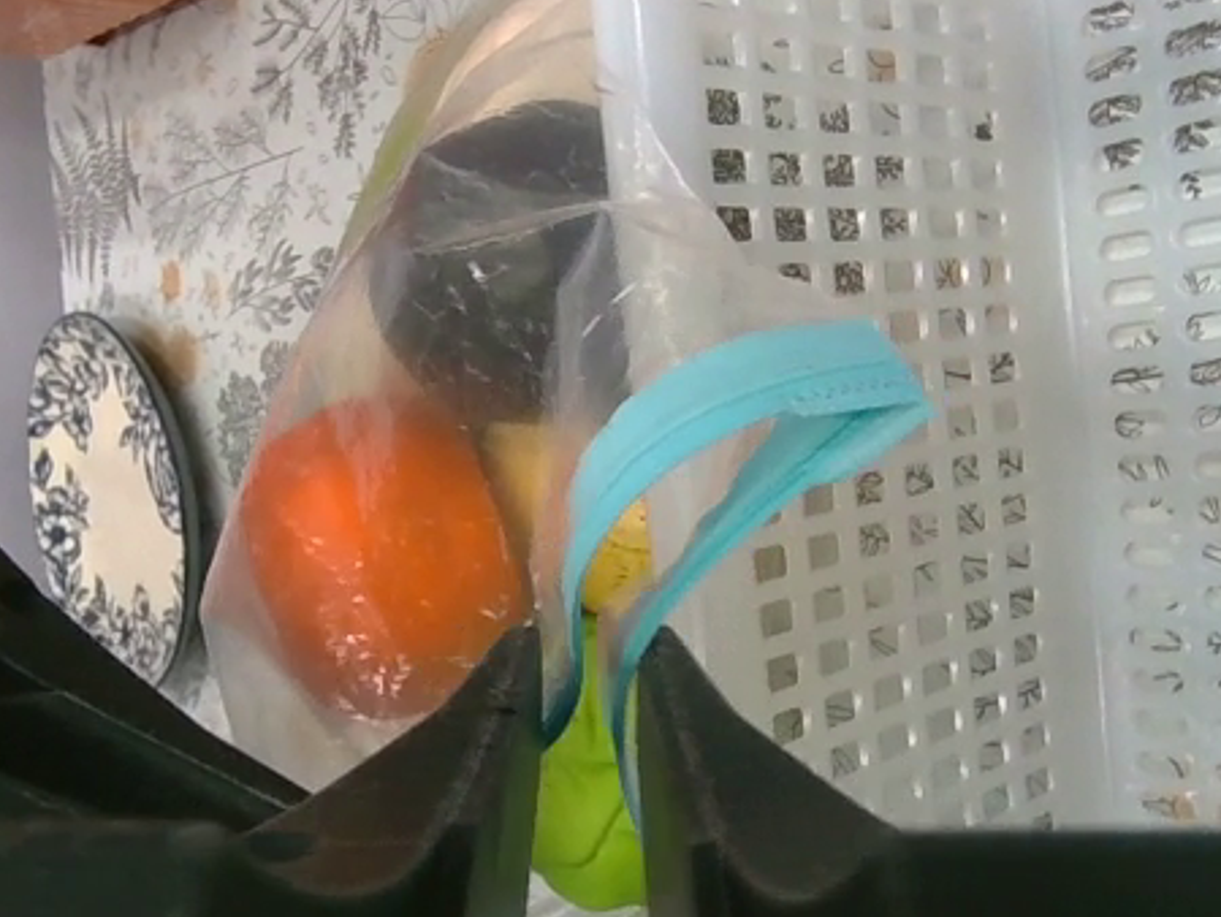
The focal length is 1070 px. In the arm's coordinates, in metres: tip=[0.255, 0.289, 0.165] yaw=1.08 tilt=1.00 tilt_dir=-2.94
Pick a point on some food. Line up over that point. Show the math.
Food: at (367, 560)
Spot straight below the gripper: (945, 550)
Error right in the image ≈ -0.096 m
Error up in the image ≈ -0.006 m
Image right, in the arm's axes = (cos(yaw), sin(yaw)) = (cos(1.08), sin(1.08)) = (0.471, 0.882)
Image up, in the arm's axes = (-sin(yaw), cos(yaw)) = (-0.882, 0.471)
Move = error right × image right + error up × image up = -0.096 × (0.471, 0.882) + (-0.006) × (-0.882, 0.471) = (-0.040, -0.087) m
Goal = tip + move = (0.255, 0.289) + (-0.040, -0.087) = (0.215, 0.202) m
Distance to move = √((-0.040)² + (-0.087)²) = 0.096 m
Already lined up (within 0.02 m)? 0.096 ≥ 0.02, so no
